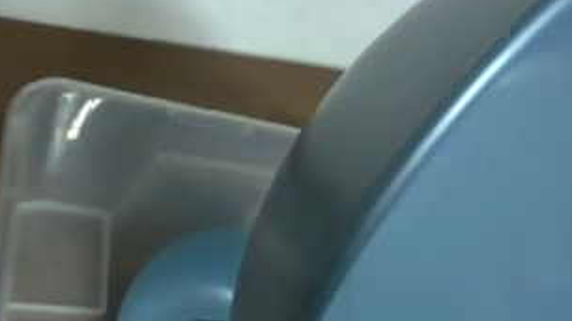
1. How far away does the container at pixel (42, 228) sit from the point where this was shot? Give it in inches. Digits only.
15.9
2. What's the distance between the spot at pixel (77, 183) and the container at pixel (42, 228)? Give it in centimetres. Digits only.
4.6
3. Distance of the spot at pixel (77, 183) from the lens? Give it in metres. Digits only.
0.389
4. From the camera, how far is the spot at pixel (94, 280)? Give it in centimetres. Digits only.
40.8
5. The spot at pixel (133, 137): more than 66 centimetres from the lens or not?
no
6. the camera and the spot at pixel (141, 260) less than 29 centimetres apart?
no
